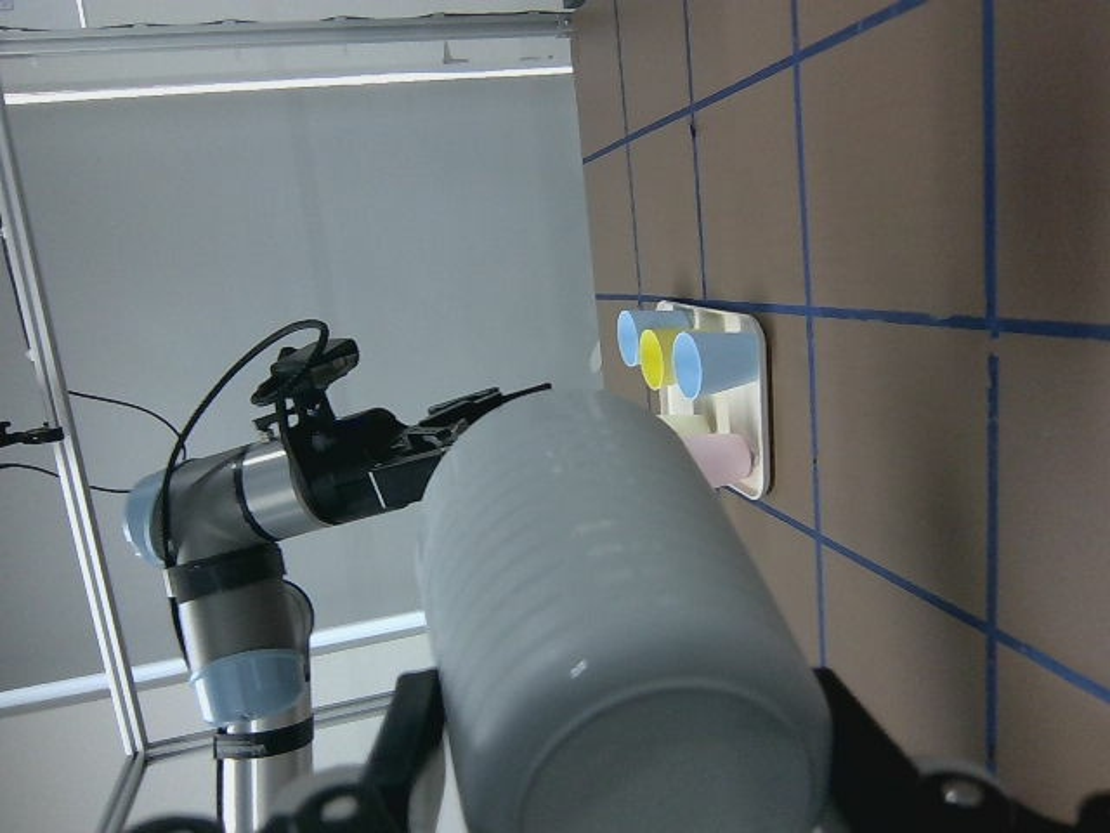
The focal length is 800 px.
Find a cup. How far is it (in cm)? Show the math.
Pixel: (711, 363)
Endpoints: (672, 365), (758, 365)
Apparent size = 758 - 672 = 86 px
Physical size ≈ 9.9 cm
Depth = focal length · physical size / apparent size = 800 · 9.9 / 86 = 92.1 cm
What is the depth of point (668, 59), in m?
1.02
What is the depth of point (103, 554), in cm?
128.4
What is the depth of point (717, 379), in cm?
87.7
